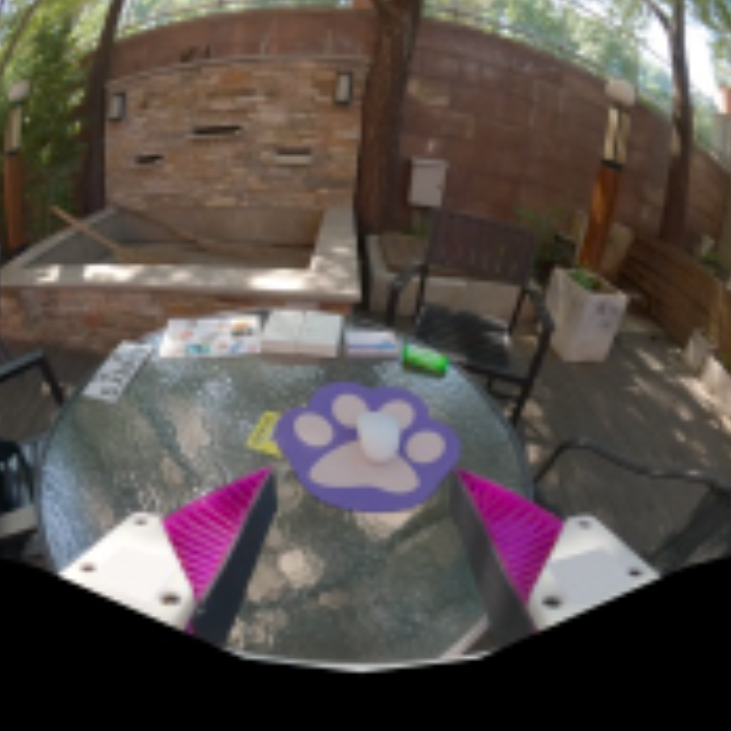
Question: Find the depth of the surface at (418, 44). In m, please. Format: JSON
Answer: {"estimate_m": 2.33}

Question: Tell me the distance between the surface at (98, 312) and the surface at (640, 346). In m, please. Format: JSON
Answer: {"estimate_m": 3.95}

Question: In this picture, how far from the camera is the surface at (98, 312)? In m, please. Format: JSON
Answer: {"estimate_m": 1.57}

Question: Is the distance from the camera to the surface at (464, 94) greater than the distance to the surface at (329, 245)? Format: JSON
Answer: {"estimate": true}

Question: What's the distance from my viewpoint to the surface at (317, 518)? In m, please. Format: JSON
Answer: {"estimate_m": 0.43}

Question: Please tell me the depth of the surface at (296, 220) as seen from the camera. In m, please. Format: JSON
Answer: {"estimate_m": 3.15}

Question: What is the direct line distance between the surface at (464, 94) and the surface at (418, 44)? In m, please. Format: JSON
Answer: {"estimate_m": 0.67}

